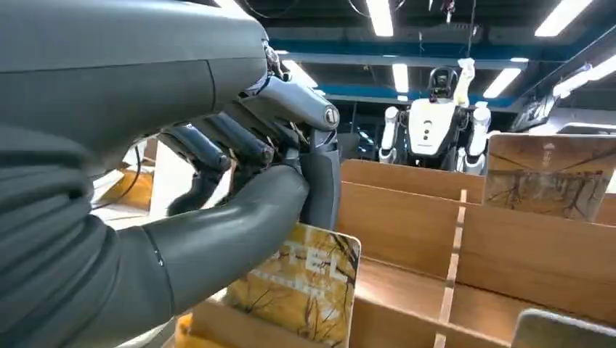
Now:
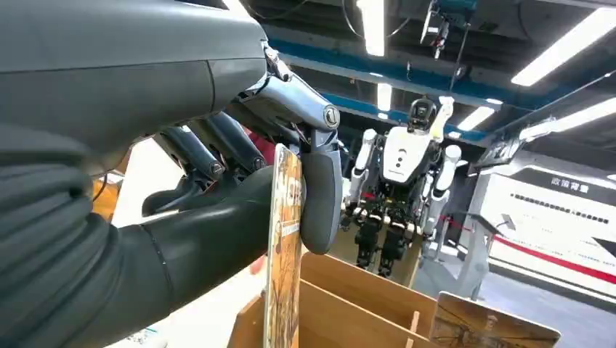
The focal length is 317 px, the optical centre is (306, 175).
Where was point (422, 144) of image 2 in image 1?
[447, 112]
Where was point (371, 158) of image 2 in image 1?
[397, 136]
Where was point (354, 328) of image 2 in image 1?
[399, 213]
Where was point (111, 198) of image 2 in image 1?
[147, 185]
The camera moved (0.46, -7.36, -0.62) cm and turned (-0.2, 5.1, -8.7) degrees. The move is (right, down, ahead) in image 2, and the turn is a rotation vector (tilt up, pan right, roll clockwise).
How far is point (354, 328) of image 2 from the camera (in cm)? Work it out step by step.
Match in image 1: (399, 213)
Lens distortion: small
Without the rotation = (399, 213) rotated by (0.2, -5.1, 8.7) degrees = (363, 222)
Parallax in y = 222 - 328 = -106 px
Pixels from centre = 222 - 175 = 47 px
Depth = (focal length · move down - pixels from centre · move ahead) / parallax = (317 · (-7.36) - 47 · (-0.62)) / (-106) = (-2333.12 - (-29.14)) / (-106) = -2303.98 / (-106) = 21.7 cm
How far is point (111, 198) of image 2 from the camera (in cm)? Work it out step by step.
Match in image 1: (147, 185)
Lens distortion: small
Without the rotation = (147, 185) rotated by (0.2, -5.1, 8.7) degrees = (110, 157)
Parallax in y = 157 - 198 = -41 px
Pixels from centre = 157 - 175 = -18 px
Depth = (focal length · move down - pixels from centre · move ahead) / parallax = (317 · (-7.36) - (-18) · (-0.62)) / (-41) = (-2333.12 - 11.16) / (-41) = -2344.28 / (-41) = 57.2 cm
